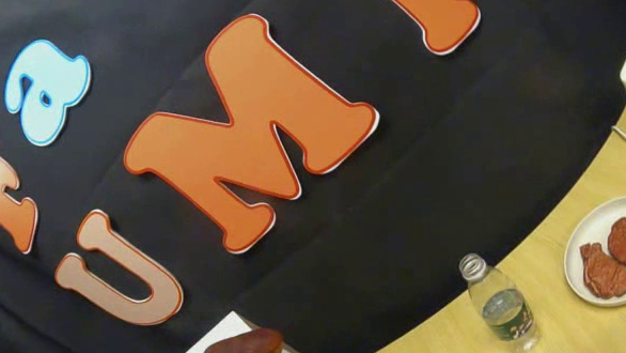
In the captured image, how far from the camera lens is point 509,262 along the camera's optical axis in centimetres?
57.6

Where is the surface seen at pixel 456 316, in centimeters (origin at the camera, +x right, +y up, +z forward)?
(29.4, -28.4, 57.1)

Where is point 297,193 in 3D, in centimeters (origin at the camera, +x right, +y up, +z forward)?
(-2.5, -3.1, 56.9)

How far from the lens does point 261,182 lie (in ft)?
1.85

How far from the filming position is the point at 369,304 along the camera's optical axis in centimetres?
63.0

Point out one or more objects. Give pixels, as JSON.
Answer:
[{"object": "water bottle", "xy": [500, 305]}]

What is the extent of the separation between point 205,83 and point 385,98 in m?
0.29

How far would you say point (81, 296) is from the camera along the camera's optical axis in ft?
2.13

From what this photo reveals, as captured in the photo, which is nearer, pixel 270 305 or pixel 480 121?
pixel 480 121

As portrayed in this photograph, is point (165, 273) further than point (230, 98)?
Yes

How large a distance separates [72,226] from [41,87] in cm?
34.9

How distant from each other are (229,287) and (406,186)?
0.39 meters

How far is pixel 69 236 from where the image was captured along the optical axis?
585mm

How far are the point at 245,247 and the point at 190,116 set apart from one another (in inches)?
10.99

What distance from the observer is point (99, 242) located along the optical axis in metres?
0.58

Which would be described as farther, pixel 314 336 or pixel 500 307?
pixel 314 336

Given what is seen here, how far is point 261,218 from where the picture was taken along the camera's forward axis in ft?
1.90

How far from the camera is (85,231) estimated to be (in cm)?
57.9
